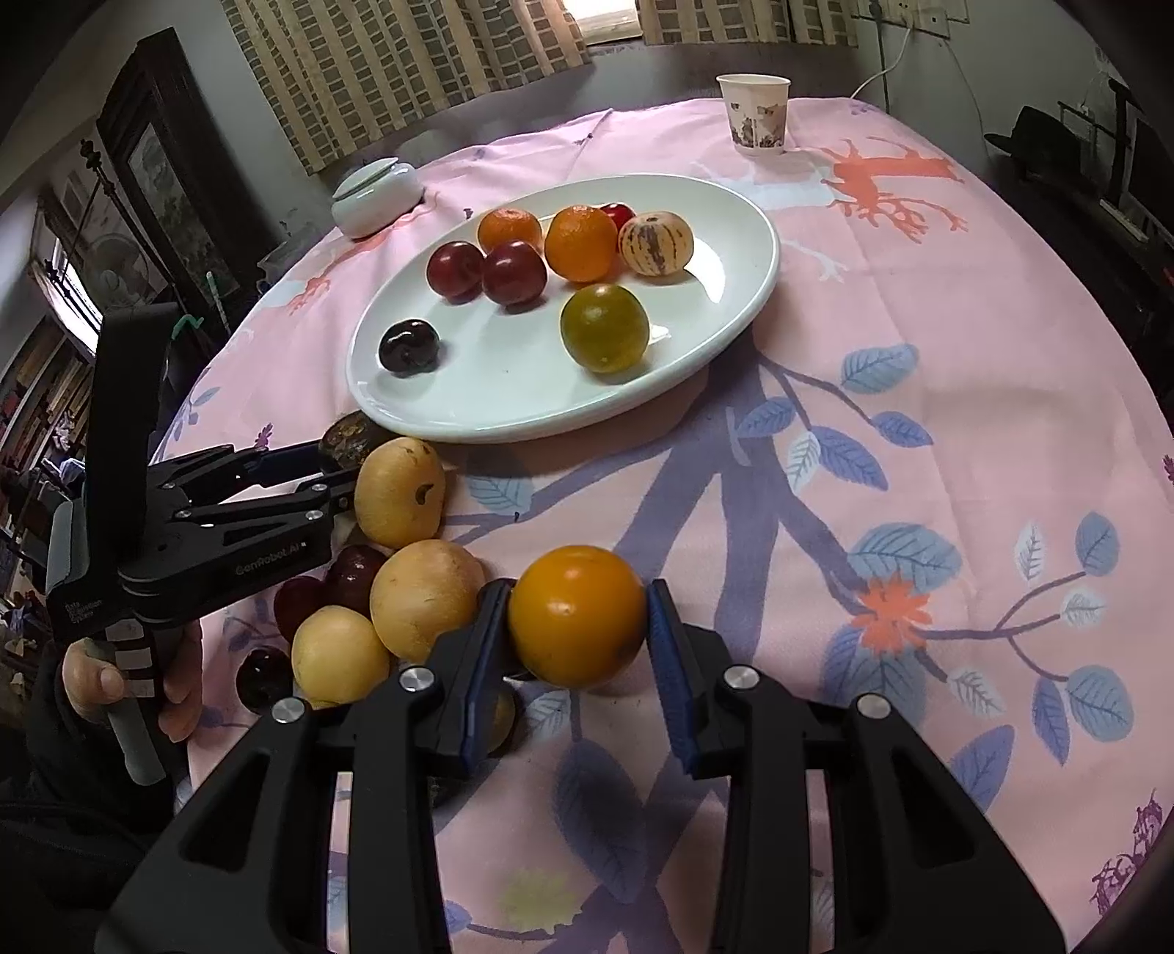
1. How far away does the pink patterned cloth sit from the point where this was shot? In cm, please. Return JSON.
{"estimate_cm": 13.0}
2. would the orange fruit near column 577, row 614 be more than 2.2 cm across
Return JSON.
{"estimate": true}
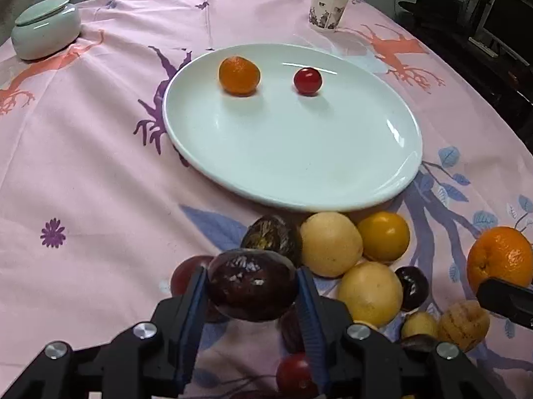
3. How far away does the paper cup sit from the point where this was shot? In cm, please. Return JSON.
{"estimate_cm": 42.0}
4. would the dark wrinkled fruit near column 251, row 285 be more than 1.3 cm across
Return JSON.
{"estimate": true}
